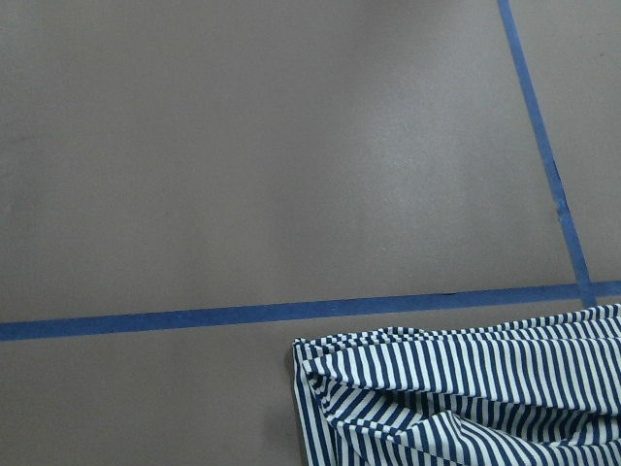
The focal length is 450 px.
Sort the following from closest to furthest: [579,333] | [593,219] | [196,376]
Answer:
[196,376] → [579,333] → [593,219]

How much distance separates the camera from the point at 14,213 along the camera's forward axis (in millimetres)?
269

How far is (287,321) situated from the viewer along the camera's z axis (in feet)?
0.874

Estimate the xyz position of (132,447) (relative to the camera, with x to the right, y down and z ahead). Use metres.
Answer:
(-0.094, 0.111, 0.237)

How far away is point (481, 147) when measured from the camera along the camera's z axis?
319 mm

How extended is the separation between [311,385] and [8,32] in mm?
310

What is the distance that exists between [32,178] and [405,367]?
0.824 ft

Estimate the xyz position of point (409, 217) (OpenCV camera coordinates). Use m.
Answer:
(0.065, -0.012, 0.296)

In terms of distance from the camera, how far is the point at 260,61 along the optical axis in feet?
1.056

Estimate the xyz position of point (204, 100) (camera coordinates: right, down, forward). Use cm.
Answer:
(-7.3, -9.2, 30.7)

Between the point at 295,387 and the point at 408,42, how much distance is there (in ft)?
0.857

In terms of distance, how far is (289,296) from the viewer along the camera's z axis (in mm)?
271

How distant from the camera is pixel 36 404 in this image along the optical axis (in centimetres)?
23.9

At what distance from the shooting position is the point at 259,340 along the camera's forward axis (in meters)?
0.262

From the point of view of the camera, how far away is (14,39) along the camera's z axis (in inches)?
12.04

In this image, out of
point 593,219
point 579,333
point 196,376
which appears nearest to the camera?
point 196,376

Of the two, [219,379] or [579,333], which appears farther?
[579,333]

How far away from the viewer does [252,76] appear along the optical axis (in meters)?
0.318

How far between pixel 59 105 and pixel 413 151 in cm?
23.8

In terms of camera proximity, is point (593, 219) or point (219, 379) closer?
point (219, 379)

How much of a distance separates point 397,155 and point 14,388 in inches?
10.48

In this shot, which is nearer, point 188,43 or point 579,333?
point 579,333

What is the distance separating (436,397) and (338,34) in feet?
0.851
